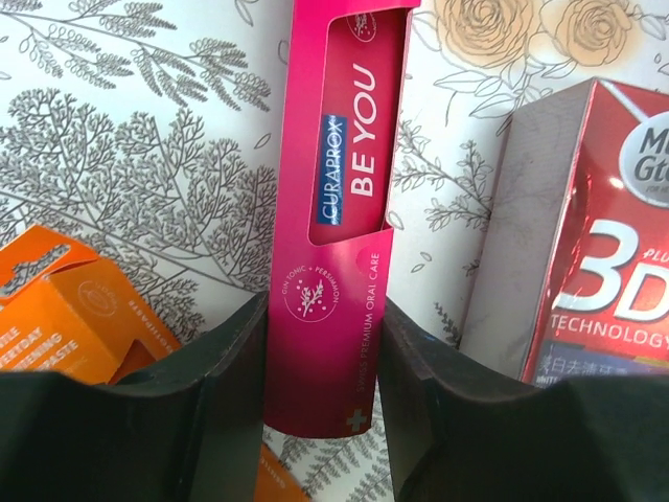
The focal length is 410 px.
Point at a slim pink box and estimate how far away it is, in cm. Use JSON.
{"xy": [332, 234], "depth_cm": 11.8}
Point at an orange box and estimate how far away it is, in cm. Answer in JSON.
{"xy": [75, 318], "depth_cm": 11.6}
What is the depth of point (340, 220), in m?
0.12
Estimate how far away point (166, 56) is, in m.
0.14
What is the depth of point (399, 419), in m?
0.09
